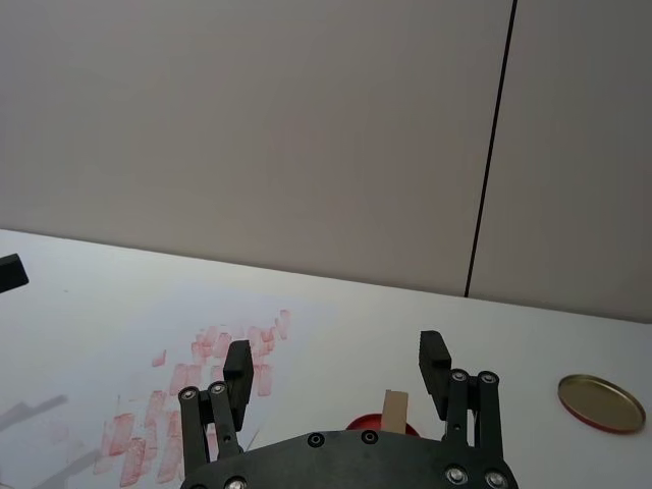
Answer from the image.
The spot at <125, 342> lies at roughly 0.442 metres from the camera.
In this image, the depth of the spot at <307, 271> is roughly 0.586 metres.
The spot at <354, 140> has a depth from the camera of 0.493 metres.
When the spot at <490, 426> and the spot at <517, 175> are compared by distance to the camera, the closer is the spot at <490, 426>.
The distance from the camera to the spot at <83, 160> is 0.628 metres.
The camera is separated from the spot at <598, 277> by 0.470 metres.
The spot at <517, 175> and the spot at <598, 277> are 0.158 metres apart.
